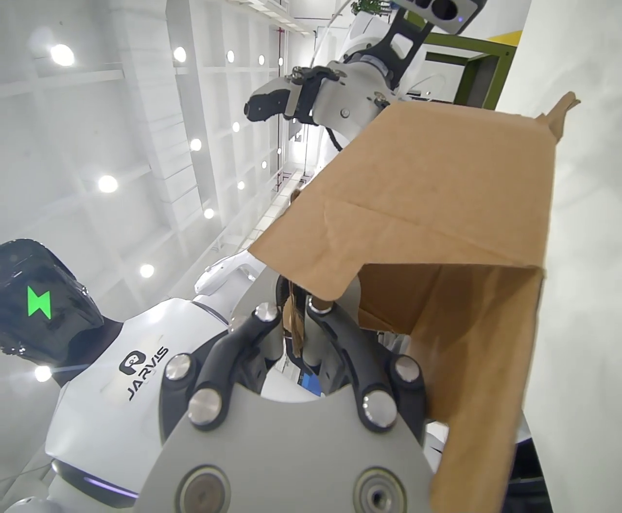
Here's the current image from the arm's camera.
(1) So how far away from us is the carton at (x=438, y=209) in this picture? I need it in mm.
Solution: 69 millimetres.
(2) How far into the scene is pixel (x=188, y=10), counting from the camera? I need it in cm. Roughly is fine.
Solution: 318 centimetres.
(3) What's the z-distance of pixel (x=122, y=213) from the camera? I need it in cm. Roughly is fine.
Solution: 348 centimetres.
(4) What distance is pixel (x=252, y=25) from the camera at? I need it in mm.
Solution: 4218 millimetres.
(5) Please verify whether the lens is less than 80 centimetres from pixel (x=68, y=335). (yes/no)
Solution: Yes.
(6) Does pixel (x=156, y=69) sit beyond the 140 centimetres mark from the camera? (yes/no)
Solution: Yes.
